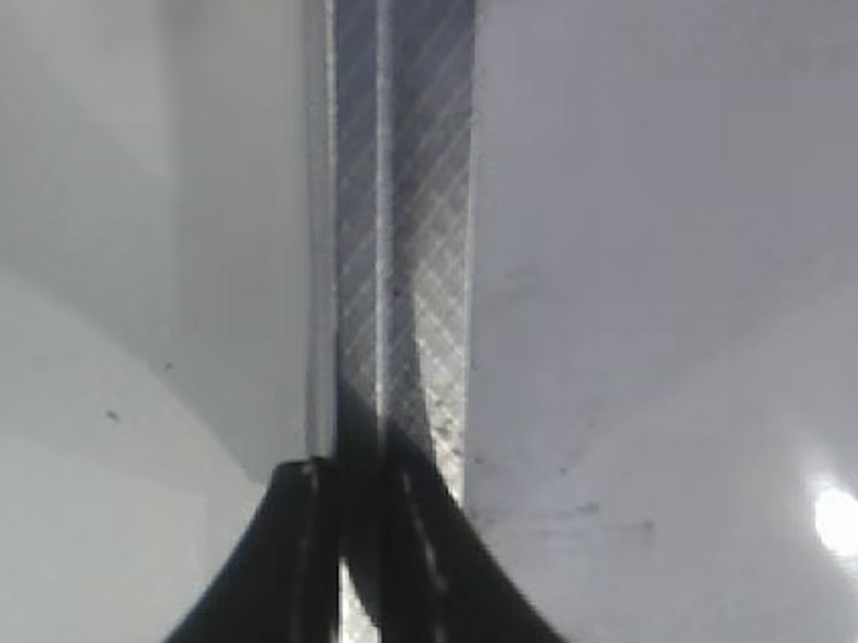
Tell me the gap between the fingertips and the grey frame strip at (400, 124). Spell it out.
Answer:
Five centimetres.
